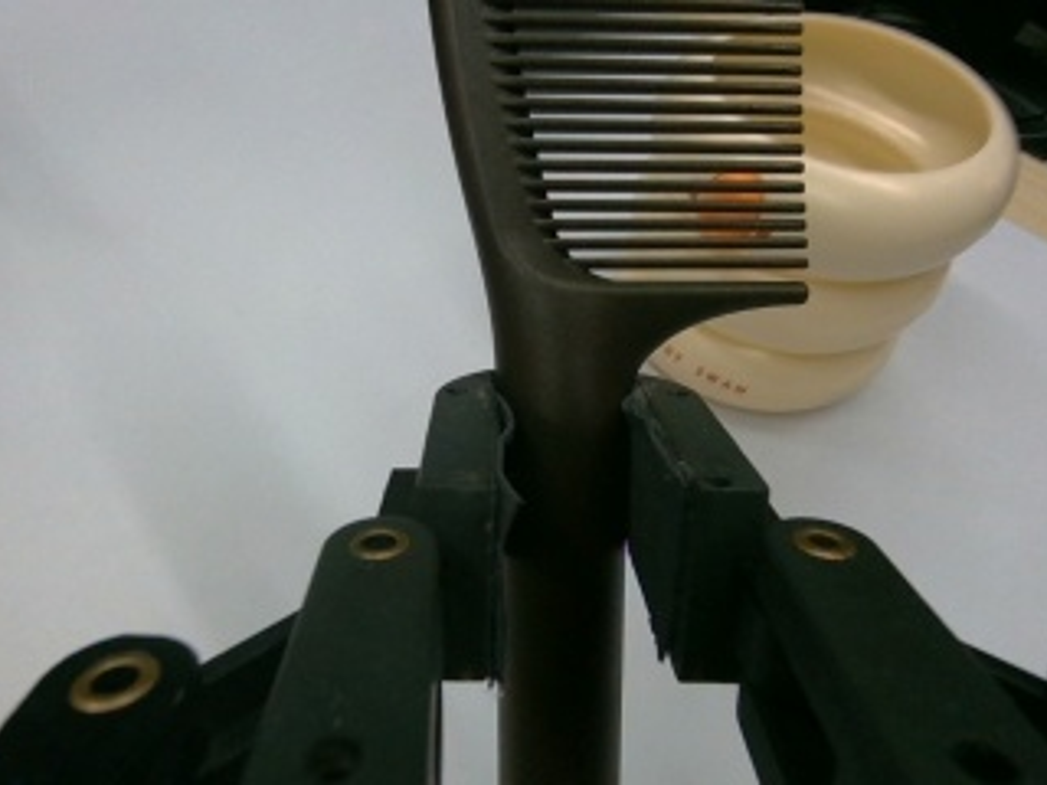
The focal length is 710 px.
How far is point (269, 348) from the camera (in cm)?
26.3
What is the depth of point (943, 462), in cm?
24.5
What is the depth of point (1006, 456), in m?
0.25
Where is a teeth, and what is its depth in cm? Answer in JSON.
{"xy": [649, 89], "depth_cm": 8.7}
